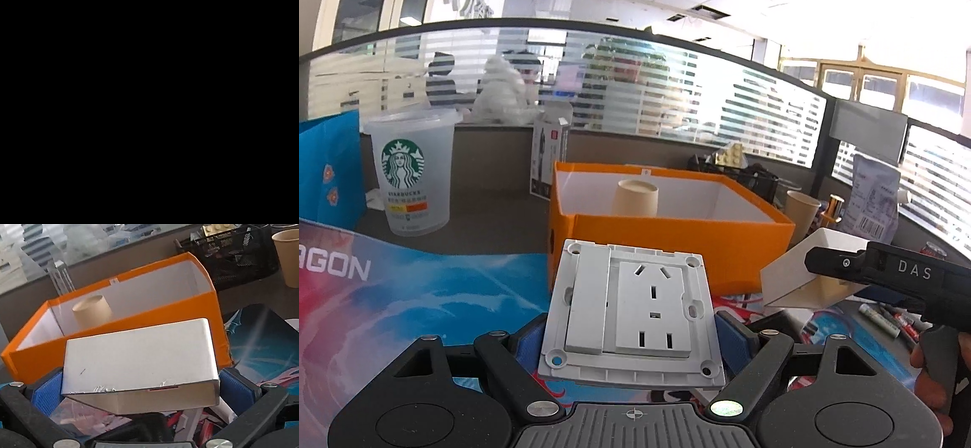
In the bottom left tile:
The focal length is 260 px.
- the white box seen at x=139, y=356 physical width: 4.1 centimeters
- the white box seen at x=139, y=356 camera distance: 12.0 centimeters
